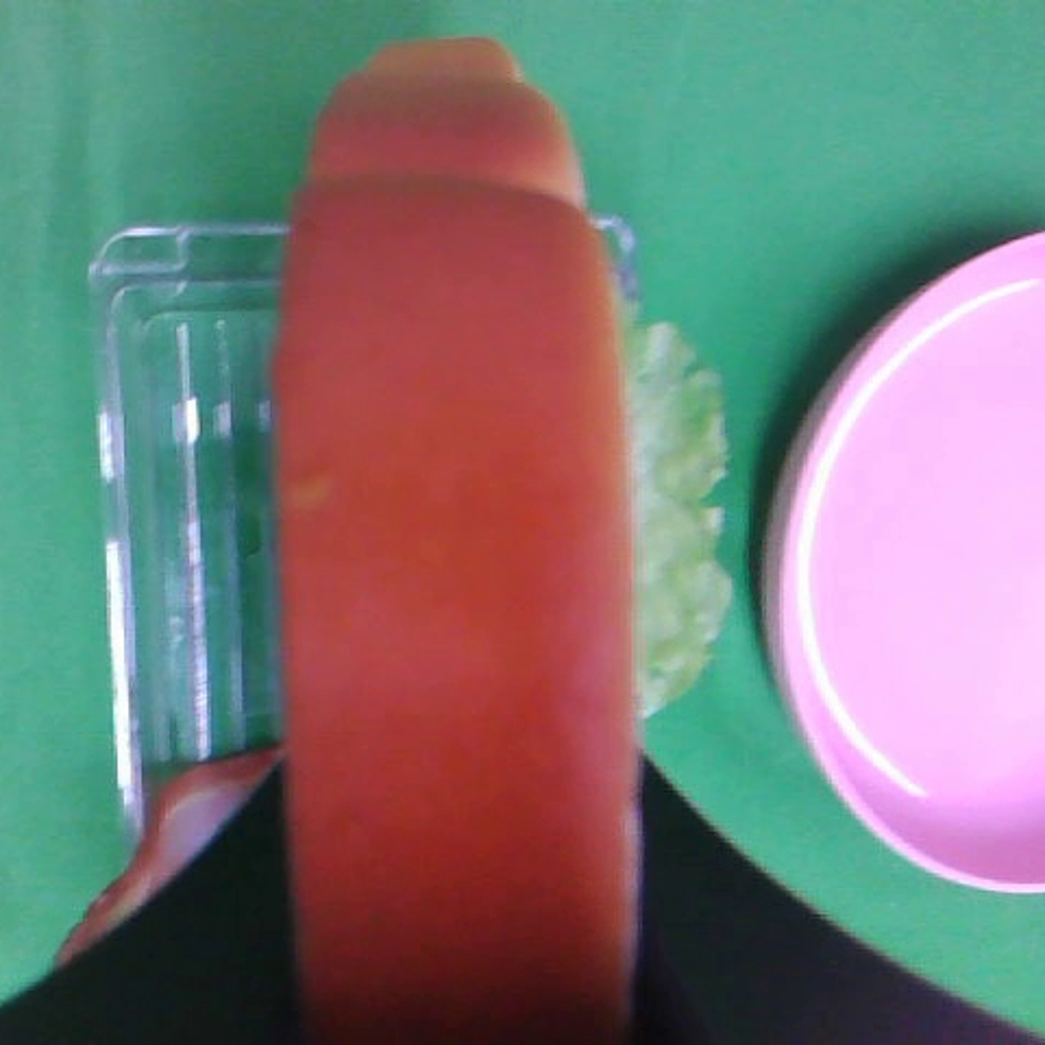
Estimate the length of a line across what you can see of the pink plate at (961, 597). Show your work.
True size ~ 19.0 cm
Edges: (959, 268), (959, 880)
Size in the image = 880 - 268 = 612 px
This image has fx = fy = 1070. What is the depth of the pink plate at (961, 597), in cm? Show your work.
Depth = focal length * true size / size in the image = 1070 * 19.0 / 612 = 33.2 cm
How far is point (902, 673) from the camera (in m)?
0.357
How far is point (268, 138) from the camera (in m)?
0.299
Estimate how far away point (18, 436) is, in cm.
29.3
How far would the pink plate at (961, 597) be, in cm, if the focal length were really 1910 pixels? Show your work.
Depth = focal length * true size / size in the image = 1910 * 19.0 / 612 = 59.3 cm
